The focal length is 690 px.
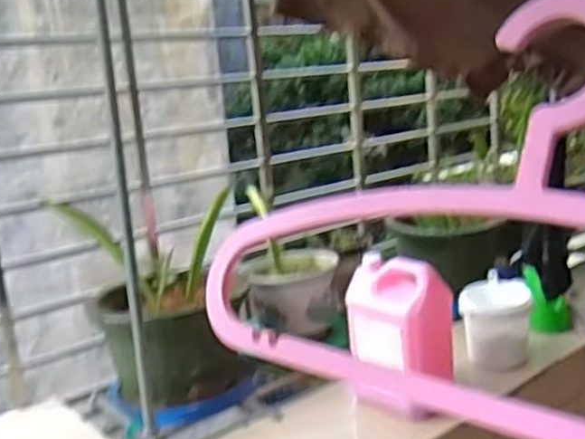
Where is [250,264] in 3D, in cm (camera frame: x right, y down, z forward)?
(-9.9, 10.7, 164.8)

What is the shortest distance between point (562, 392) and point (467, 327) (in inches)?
11.93

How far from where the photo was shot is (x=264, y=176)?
1.731 meters

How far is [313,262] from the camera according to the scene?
1644 mm

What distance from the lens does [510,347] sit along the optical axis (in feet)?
4.517

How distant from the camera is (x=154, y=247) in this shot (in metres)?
1.574

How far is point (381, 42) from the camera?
1.880 ft

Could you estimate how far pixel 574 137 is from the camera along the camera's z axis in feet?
7.430

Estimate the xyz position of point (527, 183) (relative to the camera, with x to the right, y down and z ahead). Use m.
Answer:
(0.119, -0.018, 0.339)

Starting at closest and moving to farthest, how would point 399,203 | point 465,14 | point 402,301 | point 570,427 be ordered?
point 570,427
point 399,203
point 465,14
point 402,301

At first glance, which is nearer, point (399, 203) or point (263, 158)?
point (399, 203)

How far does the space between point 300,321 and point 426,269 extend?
429mm

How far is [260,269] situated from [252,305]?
0.319 feet

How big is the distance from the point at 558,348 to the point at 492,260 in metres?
0.275

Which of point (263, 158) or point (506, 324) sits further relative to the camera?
point (263, 158)

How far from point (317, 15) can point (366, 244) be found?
1226mm

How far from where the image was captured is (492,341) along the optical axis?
138.3 centimetres

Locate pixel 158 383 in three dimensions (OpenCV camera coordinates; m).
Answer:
(-0.252, 0.311, 1.347)

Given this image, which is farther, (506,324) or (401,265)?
(506,324)

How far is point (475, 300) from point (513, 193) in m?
1.116

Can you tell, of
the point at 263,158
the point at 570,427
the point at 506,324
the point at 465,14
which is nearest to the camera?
the point at 570,427

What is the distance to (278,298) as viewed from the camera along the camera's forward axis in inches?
61.22

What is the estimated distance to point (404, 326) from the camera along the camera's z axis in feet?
3.914
